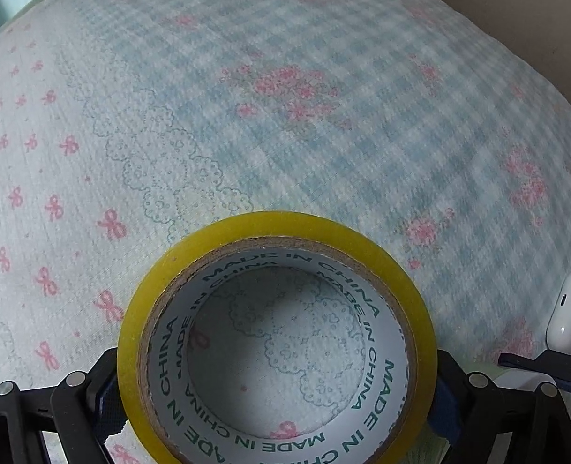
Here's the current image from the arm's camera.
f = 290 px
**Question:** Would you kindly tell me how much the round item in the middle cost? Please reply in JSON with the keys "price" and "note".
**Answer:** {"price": null, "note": "Sorry, the price can't be told from the photo."}

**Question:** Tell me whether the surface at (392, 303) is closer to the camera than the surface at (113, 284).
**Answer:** Yes

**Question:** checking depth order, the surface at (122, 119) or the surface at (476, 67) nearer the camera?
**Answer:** The surface at (122, 119)

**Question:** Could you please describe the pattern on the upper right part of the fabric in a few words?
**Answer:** Blue-and-white checks with pink flowers

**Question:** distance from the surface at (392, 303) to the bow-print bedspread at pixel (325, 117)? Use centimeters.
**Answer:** 9.1 cm

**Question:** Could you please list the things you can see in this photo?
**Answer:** I can see a roll of yellow tape, a patterned fabric, black gripper parts with screws, and part of a white object at the right edge.

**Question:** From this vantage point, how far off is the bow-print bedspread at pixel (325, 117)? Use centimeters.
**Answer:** 12.9 cm

